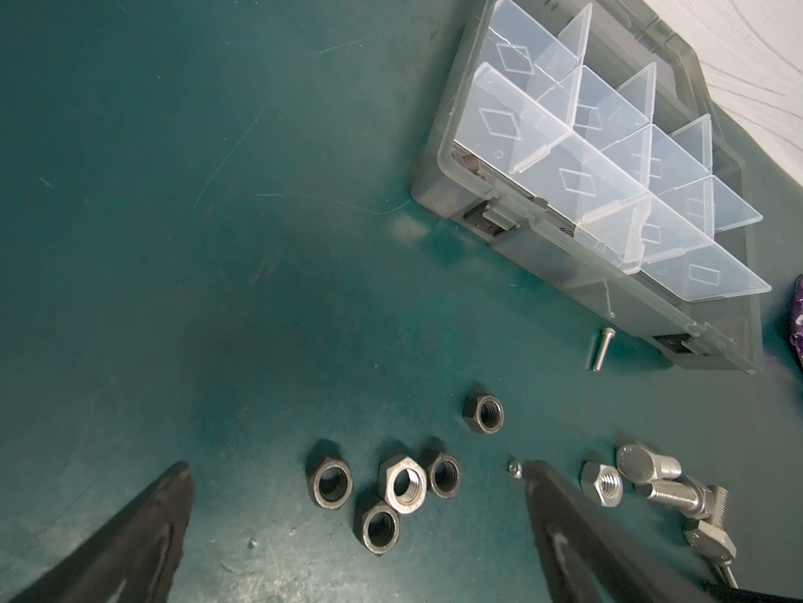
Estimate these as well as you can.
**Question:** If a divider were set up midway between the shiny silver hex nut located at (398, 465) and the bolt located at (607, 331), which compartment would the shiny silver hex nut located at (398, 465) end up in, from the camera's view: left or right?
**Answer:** left

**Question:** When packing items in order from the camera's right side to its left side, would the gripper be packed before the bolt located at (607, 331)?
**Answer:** no

